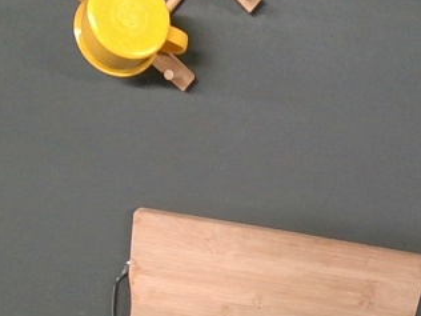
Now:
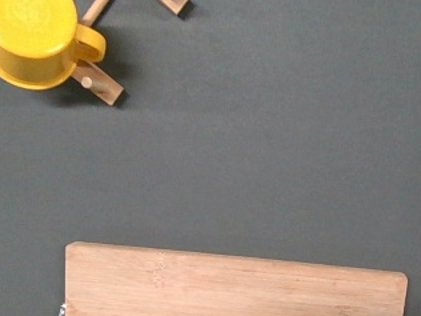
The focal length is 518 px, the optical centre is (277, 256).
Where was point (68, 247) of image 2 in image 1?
[136, 212]
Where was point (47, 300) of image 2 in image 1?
[113, 255]
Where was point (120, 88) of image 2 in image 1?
[192, 76]
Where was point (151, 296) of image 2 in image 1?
[206, 260]
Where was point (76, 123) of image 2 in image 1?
[149, 102]
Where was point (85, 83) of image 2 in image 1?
[168, 75]
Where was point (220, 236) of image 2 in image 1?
[270, 212]
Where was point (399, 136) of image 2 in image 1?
out of view
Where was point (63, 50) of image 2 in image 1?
[157, 51]
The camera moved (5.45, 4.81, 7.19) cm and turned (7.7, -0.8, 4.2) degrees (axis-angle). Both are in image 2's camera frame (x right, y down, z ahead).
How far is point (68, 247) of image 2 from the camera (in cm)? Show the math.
In image 1: (136, 212)
Lens distortion: small
Without the rotation = (136, 212) rotated by (-7.7, 0.8, -4.2) degrees = (144, 292)
Disparity in x = 144 - 68 = 76 px
Pixels from centre = 144 - 277 = -133 px
Depth = (focal length * move right - pixels from centre * move ahead) / disparity = (518 * 5.45 - (-133) * 7.19) / 76 = (2823.1 - (-956.27)) / 76 = 3779.37 / 76 = 49.7 cm
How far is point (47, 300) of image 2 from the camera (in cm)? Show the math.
In image 1: (113, 255)
Lens distortion: small
Without the rotation = (113, 255) rotated by (-7.7, 0.8, -4.2) degrees = (122, 337)
Disparity in x = 122 - 47 = 75 px
Pixels from centre = 122 - 277 = -155 px
Depth = (focal length * move right - pixels from centre * move ahead) / disparity = (518 * 5.45 - (-155) * 7.19) / 75 = (2823.1 - (-1114.45)) / 75 = 3937.55 / 75 = 52.5 cm
